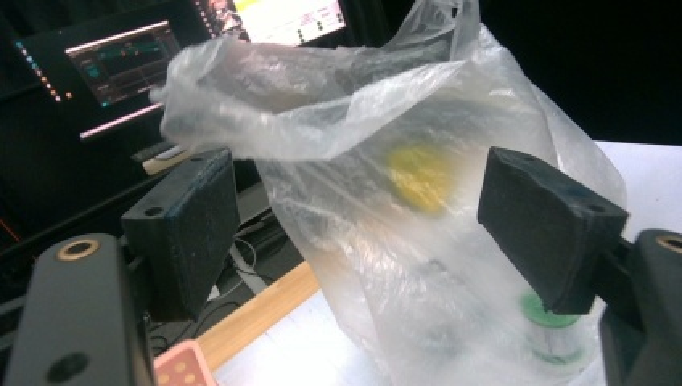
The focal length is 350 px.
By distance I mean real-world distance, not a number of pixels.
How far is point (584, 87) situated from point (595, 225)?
125.1 centimetres

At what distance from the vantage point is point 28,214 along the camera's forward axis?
4.844 ft

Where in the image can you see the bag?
(417, 209)

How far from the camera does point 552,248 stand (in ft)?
0.264

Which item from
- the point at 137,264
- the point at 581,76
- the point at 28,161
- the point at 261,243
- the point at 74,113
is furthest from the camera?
the point at 261,243

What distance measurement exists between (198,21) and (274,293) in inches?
53.42

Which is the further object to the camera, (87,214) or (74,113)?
(74,113)

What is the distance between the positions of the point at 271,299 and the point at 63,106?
4.093 ft

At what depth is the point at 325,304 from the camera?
410 mm

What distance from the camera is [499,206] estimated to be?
10.1cm

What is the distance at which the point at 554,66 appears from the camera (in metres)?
1.113

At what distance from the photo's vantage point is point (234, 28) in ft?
4.863

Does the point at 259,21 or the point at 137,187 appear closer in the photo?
the point at 137,187

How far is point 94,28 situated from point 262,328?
1367mm

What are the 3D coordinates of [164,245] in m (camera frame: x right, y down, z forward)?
(-0.037, 0.011, 0.072)

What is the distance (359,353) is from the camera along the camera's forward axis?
1.110 feet

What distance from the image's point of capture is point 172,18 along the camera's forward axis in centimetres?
137.6

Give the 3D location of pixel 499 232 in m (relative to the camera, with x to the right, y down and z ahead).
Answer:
(0.046, 0.011, 0.102)
